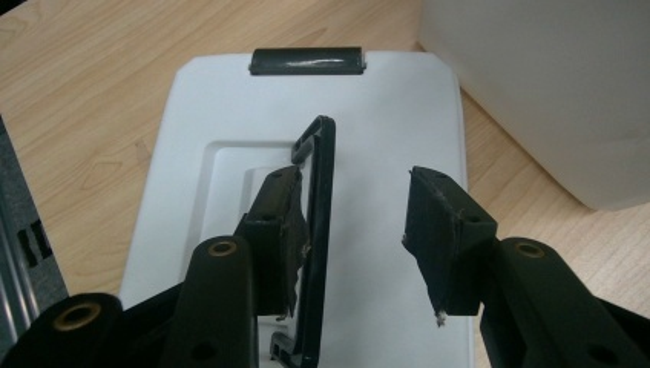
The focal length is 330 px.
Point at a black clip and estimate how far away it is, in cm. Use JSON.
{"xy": [307, 59], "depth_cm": 19.7}
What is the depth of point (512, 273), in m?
0.064
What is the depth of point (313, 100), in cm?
19.3
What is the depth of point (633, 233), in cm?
17.6
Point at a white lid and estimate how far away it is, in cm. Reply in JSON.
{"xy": [232, 115], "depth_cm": 19.6}
